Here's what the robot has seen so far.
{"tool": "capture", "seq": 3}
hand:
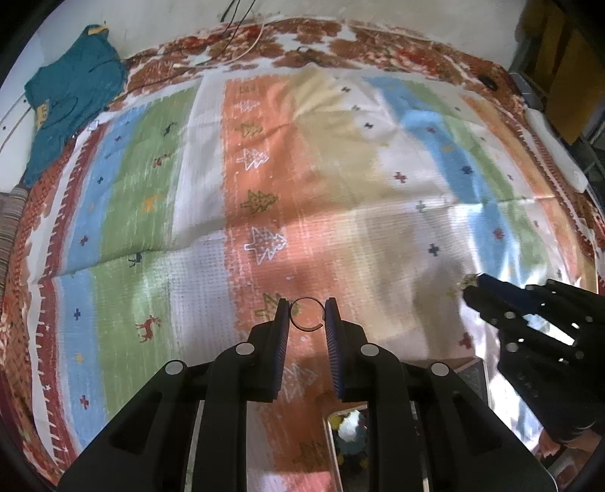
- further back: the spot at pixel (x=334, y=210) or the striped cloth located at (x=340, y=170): striped cloth located at (x=340, y=170)
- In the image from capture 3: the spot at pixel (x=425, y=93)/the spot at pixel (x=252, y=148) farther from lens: spot at pixel (x=425, y=93)
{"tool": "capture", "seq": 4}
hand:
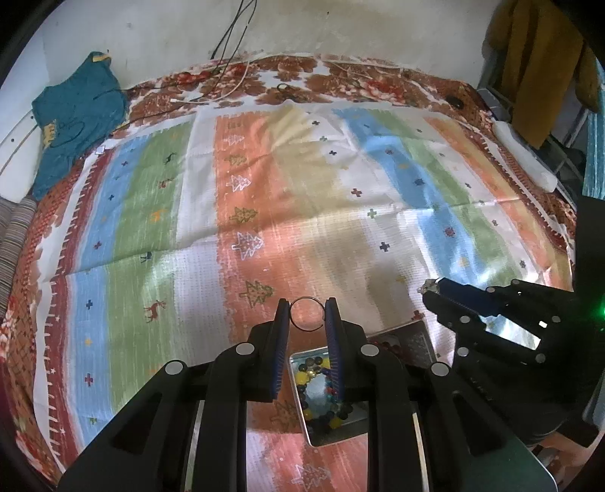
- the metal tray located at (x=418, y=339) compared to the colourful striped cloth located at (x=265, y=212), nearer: metal tray
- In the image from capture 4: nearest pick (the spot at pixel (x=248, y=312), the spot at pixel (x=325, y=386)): spot at pixel (x=325, y=386)
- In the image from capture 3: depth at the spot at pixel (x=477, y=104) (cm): 47.3
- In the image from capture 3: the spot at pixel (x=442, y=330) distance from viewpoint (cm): 21.0
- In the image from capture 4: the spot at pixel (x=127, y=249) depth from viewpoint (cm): 28.1
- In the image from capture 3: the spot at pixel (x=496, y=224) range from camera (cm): 27.1
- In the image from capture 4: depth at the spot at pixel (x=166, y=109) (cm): 51.3
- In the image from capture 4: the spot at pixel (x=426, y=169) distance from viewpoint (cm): 45.6
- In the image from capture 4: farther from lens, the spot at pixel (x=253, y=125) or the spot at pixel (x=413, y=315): spot at pixel (x=253, y=125)
